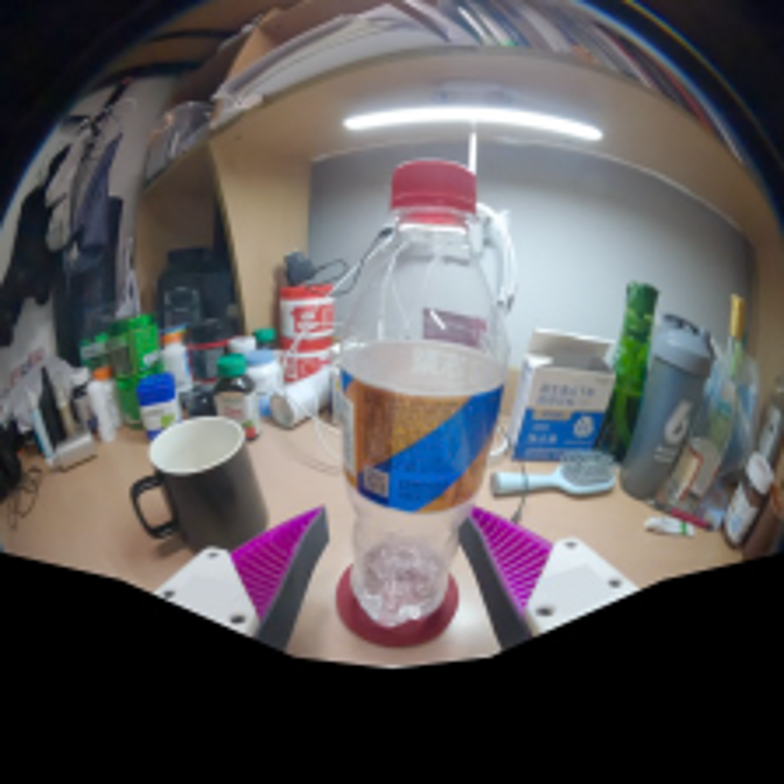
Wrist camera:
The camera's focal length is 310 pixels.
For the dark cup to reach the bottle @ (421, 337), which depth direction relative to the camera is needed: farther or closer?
closer
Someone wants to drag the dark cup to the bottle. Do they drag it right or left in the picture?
right
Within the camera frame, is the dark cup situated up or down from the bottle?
down
